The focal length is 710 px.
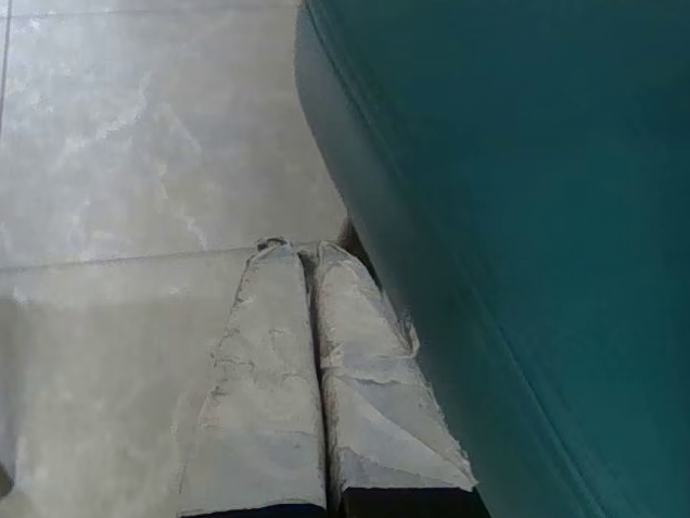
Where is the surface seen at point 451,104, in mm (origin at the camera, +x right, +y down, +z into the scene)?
(35, -51, 249)

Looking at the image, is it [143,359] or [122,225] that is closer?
[143,359]

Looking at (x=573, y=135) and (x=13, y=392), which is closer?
(x=573, y=135)

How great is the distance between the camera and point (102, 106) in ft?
3.68

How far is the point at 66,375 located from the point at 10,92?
0.56 meters

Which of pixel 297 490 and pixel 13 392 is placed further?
pixel 13 392

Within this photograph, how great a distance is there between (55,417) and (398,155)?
0.67 metres

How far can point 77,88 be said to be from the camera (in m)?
1.15

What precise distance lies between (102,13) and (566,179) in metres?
1.26

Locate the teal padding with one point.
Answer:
[630, 283]

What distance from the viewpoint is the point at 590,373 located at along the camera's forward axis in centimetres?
19.4

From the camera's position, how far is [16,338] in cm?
82.2

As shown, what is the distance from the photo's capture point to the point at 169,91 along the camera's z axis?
1.17 metres

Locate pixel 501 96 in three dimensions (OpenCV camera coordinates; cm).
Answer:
(5.2, -5.4, 25.2)

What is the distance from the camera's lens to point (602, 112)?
0.25 meters

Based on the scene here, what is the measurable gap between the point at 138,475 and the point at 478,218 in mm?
635

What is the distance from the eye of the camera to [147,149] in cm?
107.2

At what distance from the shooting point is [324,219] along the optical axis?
40.55 inches
